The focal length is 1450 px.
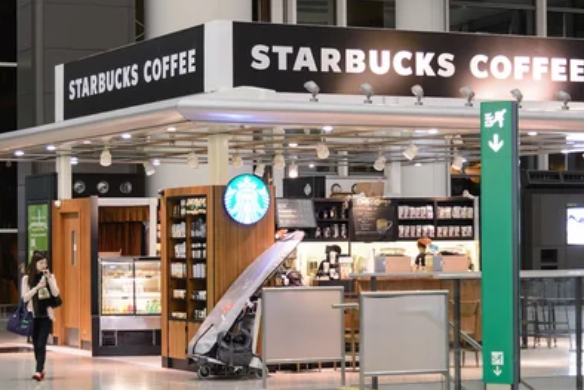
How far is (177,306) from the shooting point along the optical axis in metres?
16.6

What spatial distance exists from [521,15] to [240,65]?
1740 centimetres

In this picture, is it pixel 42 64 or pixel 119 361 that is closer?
pixel 119 361

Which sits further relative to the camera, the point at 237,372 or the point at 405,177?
the point at 405,177

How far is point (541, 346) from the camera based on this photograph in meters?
13.3

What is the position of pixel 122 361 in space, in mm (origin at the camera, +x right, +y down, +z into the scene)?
(-2086, 2041, 17817)

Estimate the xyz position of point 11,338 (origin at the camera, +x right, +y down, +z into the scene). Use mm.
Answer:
(-4210, 2155, 21697)

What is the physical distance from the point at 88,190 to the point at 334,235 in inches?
204

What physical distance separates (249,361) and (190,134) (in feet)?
11.3

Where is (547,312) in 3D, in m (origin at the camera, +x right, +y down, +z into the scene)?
(2.36, 1.08, 13.44)

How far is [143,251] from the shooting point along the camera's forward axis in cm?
2115

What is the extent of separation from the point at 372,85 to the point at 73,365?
4.83m

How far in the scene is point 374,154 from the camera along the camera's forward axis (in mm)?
21655

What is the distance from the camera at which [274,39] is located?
15.9 m

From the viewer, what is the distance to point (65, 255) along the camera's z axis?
20173mm

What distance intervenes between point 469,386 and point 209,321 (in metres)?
3.12

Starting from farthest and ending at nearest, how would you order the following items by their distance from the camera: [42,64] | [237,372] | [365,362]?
[42,64] > [237,372] > [365,362]

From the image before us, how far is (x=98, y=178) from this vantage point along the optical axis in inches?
922

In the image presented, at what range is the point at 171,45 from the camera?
16.4 meters

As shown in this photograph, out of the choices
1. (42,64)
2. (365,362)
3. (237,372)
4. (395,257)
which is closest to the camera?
(365,362)

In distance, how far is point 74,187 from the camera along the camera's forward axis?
23.0 metres

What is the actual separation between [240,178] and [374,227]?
185 inches

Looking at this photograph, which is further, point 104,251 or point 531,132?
point 104,251
